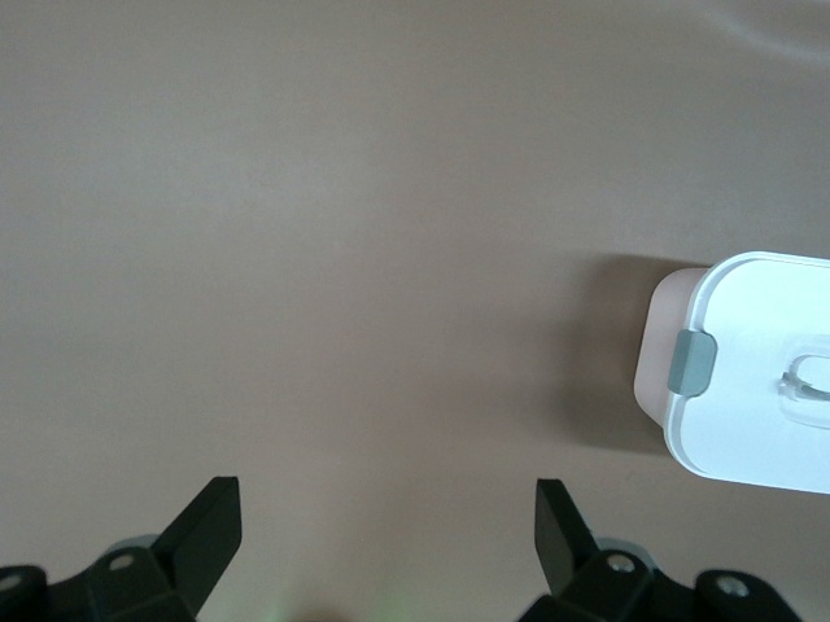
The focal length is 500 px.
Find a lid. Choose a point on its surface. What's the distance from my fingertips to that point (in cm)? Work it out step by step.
Where the fingertips would meet: pixel (387, 506), depth ≈ 16.4 cm
Lid: pixel (747, 417), depth ≈ 50.8 cm
Ahead = object depth - fingertip depth = 50.8 - 16.4 = 34.4 cm
Right of the fingertips ≈ 34.5 cm
Down from the fingertips ≈ 4.1 cm
Total distance = √(ahead² + right² + down²) = √(34.4² + 34.5² + 4.1²) = 48.9 cm
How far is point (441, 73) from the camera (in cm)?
59.7
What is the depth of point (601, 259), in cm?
63.5
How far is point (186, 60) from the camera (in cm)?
58.5
